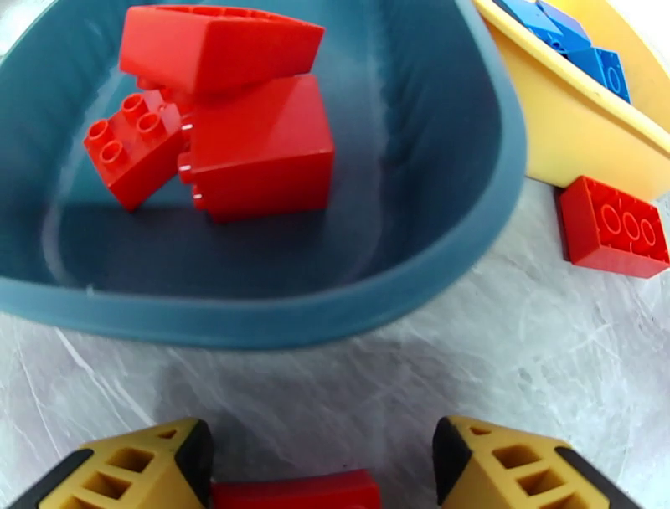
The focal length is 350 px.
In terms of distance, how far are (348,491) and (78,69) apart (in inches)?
7.61

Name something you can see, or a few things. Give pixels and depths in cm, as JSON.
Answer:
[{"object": "table", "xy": [469, 377], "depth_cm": 10.2}, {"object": "red brick", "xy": [293, 492], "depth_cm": 7.4}, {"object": "teal tray", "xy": [452, 268], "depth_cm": 4.4}]

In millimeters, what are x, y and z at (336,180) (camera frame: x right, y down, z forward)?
(4, -28, 120)

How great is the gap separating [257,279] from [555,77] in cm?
11.0

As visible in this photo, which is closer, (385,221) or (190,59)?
(190,59)

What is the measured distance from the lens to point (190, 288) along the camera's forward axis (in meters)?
0.105

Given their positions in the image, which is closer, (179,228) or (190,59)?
(190,59)

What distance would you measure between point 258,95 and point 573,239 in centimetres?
12.7

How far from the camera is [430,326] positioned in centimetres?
10.8

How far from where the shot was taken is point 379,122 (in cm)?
12.9

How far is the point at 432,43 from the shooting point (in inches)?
3.49

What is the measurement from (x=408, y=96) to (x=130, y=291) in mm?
118

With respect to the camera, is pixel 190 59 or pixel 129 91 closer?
pixel 190 59

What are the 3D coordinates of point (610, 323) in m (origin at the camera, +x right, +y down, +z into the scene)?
(0.123, 0.026, 0.110)

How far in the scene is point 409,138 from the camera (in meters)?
0.109

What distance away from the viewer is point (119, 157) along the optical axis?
0.096 metres

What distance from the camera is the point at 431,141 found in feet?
0.300

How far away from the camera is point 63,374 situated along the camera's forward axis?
0.309 feet
